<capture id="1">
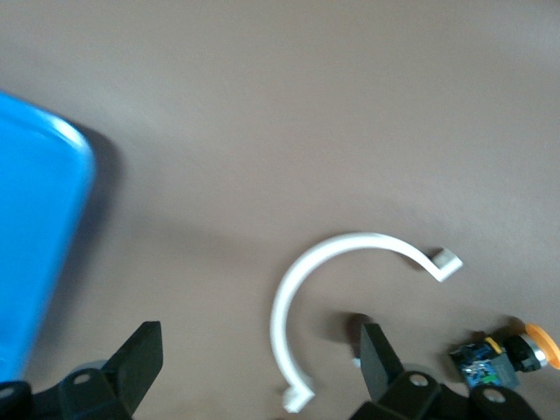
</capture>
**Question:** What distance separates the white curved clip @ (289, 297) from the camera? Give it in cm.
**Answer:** approx. 28.4 cm

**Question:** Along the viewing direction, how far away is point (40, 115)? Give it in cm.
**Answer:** approx. 26.9 cm

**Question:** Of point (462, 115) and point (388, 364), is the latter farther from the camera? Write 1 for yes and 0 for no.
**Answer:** 0

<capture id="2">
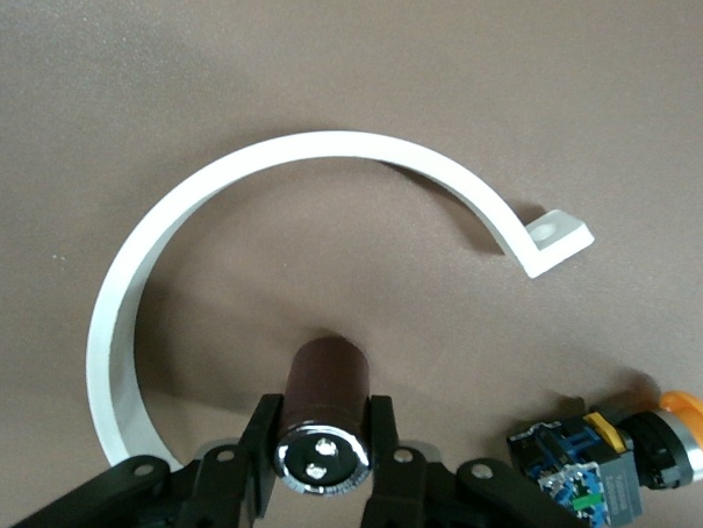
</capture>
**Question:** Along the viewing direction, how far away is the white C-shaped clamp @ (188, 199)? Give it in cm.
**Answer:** approx. 12.8 cm

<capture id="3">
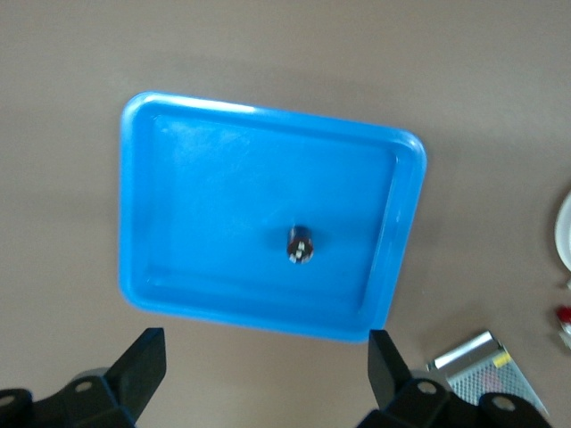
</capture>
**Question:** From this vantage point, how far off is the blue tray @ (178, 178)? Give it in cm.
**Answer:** approx. 40.8 cm

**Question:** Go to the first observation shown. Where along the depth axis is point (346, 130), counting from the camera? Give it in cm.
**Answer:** approx. 29.3 cm

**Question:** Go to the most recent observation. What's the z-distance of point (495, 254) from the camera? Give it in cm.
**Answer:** approx. 43.2 cm

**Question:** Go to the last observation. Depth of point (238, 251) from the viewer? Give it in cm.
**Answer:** approx. 43.3 cm

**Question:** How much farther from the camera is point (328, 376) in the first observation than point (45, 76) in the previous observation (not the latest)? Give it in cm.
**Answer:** 17.4 cm

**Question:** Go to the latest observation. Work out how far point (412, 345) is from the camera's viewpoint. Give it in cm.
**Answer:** approx. 46.8 cm

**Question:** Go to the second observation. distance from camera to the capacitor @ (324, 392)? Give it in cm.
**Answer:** approx. 13.7 cm

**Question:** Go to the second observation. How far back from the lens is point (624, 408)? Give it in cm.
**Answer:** approx. 19.4 cm

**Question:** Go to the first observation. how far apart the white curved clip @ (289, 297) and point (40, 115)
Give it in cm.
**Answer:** approx. 24.9 cm

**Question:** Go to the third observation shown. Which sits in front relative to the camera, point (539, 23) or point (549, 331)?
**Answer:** point (539, 23)

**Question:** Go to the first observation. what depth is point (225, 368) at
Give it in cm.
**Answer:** approx. 31.5 cm

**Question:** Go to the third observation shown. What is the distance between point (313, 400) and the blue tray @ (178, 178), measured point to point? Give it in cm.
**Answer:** approx. 36.2 cm

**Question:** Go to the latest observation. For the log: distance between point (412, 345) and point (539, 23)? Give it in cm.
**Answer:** approx. 40.3 cm

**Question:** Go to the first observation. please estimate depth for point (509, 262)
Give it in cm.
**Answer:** approx. 29.9 cm

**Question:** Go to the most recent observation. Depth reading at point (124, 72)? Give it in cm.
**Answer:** approx. 37.6 cm

